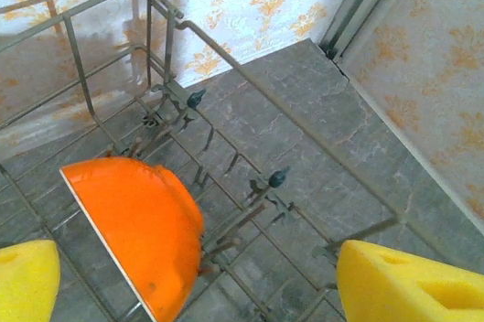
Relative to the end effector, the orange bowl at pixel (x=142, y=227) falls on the left.
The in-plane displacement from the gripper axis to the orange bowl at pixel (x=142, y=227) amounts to 3.0 cm to the left and 5.9 cm down.
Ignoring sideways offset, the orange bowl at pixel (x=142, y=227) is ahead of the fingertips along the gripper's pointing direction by 7.6 cm.
